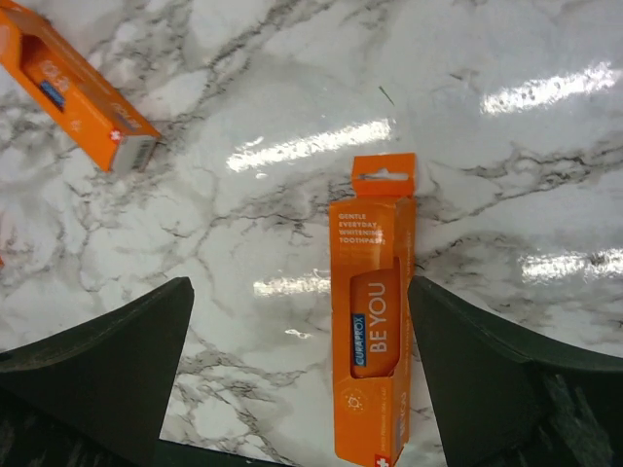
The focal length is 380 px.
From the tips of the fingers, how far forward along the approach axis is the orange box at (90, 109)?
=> about 15.6 centimetres
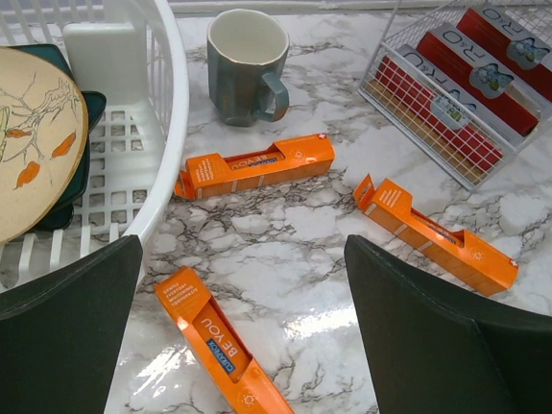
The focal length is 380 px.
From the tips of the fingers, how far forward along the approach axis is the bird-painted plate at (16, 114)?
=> about 19.8 centimetres
